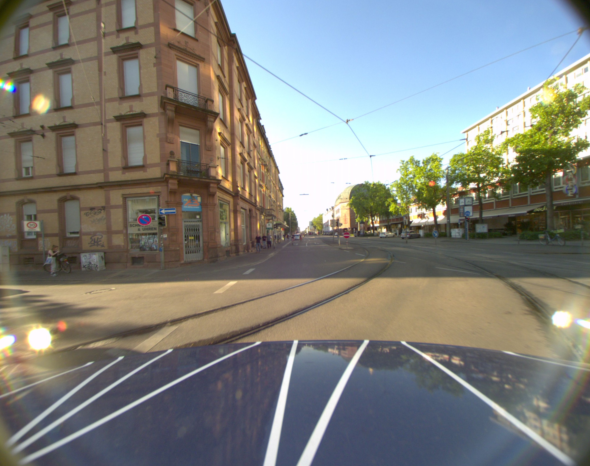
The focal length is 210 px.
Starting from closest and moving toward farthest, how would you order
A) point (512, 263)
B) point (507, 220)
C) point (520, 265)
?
point (520, 265) < point (512, 263) < point (507, 220)

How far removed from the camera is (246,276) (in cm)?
882

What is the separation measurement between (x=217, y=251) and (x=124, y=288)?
507 centimetres

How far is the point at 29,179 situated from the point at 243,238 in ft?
44.8

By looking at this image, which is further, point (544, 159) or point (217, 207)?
point (544, 159)

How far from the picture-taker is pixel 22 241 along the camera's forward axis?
13.1 metres

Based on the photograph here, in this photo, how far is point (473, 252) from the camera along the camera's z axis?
14.0 meters

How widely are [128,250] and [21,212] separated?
27.1 feet

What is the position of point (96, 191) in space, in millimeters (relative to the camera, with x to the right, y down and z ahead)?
(-11386, -2366, 12050)

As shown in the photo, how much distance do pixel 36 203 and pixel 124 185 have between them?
6551mm

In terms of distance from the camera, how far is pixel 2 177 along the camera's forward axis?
13228 mm

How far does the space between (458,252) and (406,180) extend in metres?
36.8

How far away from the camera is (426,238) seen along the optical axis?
3711 cm

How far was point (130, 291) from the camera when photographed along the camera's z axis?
7.46 m

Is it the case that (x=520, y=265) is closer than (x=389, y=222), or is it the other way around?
(x=520, y=265)

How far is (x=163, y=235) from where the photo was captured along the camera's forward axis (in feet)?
37.0

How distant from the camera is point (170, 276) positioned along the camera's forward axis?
10.1 m

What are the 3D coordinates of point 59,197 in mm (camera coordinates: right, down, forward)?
(-14020, -2118, 12490)

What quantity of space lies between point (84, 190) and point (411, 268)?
18.0m

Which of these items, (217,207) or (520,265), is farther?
(217,207)

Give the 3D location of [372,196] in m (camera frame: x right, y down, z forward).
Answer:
(24.23, -11.61, 65.81)

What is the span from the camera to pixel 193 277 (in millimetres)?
9643

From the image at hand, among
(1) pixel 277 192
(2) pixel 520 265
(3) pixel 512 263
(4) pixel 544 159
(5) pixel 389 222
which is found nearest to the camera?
(2) pixel 520 265
